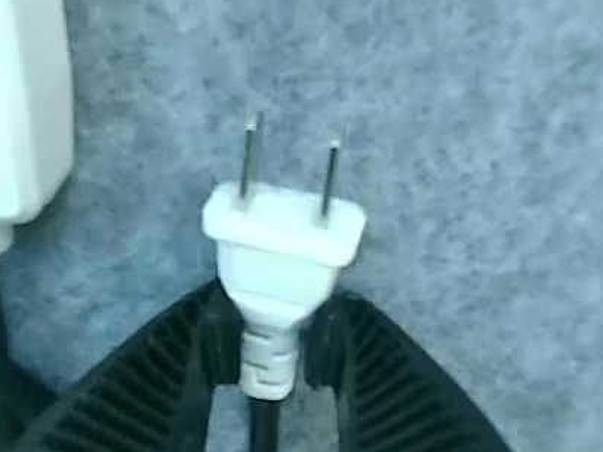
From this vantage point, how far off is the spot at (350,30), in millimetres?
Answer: 91
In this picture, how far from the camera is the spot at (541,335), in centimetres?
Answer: 11.5
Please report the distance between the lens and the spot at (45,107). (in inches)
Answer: 3.5
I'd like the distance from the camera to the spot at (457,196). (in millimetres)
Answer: 102
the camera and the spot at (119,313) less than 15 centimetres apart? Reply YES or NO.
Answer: YES
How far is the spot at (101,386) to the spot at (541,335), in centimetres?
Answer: 7.2
